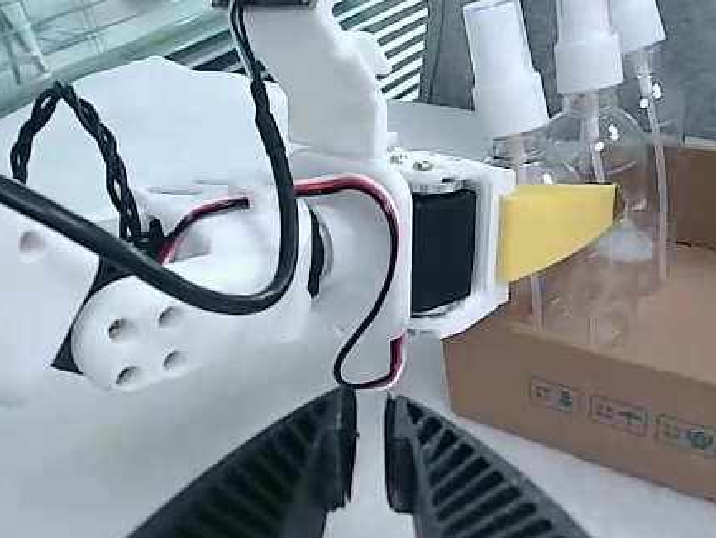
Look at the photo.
Checking: how far is the spot at (488, 467) from my camera right now? Tell me briefly. -> Somewhere near 111 mm.
How big is the depth gap between the spot at (199, 148) and the spot at (440, 477)? Tell me briefly. -> 454 mm farther.
Taking depth into account, what's the distance between the spot at (482, 532) and the spot at (488, 467)? Answer in a sentence. -> The distance is about 16 mm.
How far from the camera would you say the spot at (510, 489) is? Answer in a sentence. -> Its depth is about 105 mm.
The spot at (508, 406) — depth? Tell me briefly. -> 265 mm.
Check whether the spot at (523, 465) lies at a greater depth than the spot at (482, 532). -> Yes
Q: distance between the spot at (440, 477) and the spot at (523, 465)? Answer in a sentence. -> I get 171 mm.
